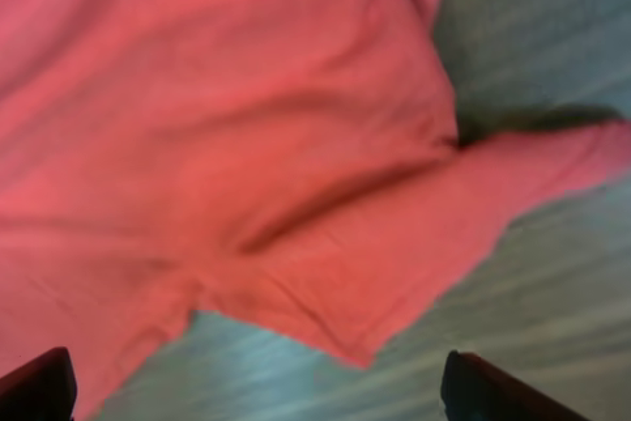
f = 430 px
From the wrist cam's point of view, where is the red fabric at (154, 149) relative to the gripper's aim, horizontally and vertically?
64mm to the left, 6mm up
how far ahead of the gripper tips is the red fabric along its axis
157mm
